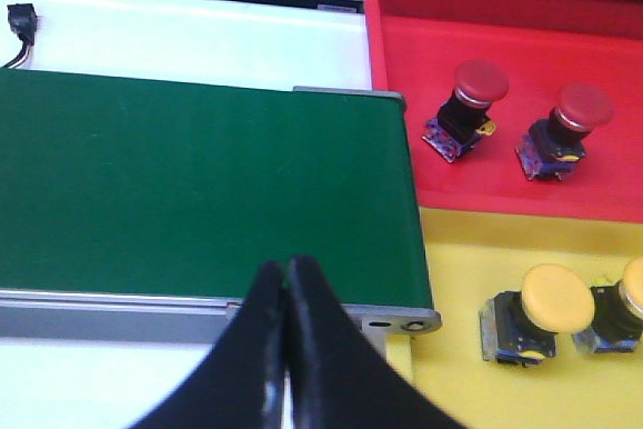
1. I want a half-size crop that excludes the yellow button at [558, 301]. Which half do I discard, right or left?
Right
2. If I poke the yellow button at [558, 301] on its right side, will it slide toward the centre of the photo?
Yes
